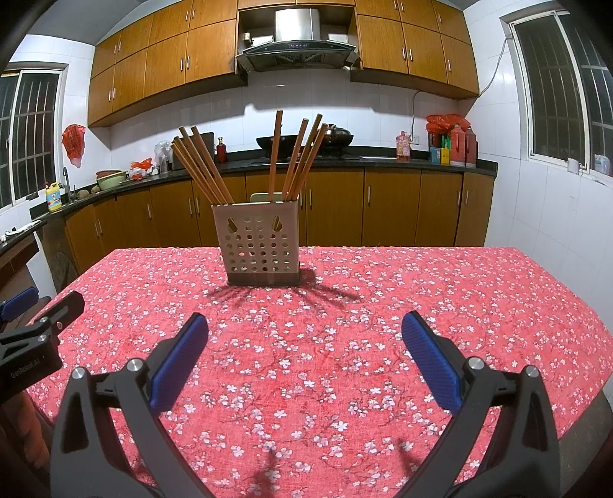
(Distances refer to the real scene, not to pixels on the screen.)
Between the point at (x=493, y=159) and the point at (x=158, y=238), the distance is 2.8 m.
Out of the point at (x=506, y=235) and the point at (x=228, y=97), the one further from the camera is the point at (x=228, y=97).
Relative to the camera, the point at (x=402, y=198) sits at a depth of 1.5 m.
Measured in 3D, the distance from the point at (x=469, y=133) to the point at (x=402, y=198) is 1.0 m.
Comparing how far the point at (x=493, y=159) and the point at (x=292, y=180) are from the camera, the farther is the point at (x=493, y=159).
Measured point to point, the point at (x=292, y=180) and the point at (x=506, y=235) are 1.9 m apart.
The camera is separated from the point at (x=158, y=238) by 1.6 m.
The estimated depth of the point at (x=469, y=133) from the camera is 1.5 m.
